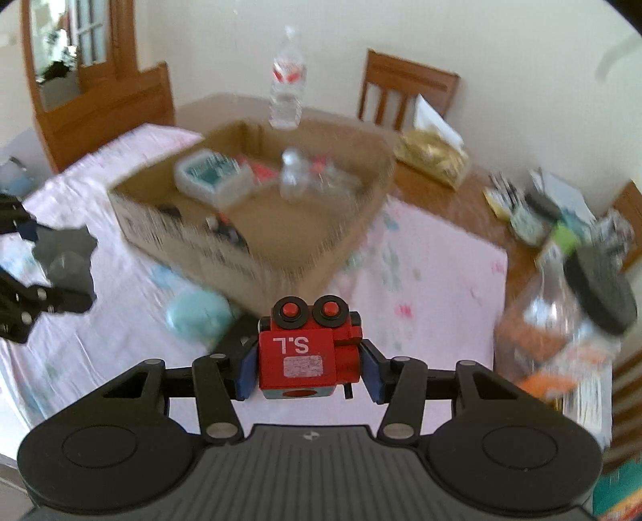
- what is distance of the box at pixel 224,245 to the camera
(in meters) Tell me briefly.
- Around 0.214 meters.
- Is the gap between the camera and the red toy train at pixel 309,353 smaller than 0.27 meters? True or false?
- True.
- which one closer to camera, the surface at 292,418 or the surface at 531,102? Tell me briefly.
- The surface at 292,418, it seems.
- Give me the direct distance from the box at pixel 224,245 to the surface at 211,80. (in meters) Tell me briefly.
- I'd say 1.698 meters.
